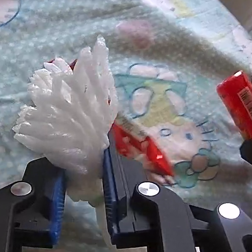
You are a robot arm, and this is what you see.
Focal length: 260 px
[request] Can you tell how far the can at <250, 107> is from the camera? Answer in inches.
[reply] Approximately 7.5 in
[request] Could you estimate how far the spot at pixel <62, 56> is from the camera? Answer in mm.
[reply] Approximately 179 mm
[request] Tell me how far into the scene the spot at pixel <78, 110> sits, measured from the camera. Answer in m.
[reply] Approximately 0.102 m
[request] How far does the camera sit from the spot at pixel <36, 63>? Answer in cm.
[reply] Approximately 16.7 cm
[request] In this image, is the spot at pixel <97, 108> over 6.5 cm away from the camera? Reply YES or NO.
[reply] YES
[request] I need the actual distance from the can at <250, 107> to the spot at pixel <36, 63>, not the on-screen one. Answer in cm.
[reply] Approximately 16.4 cm
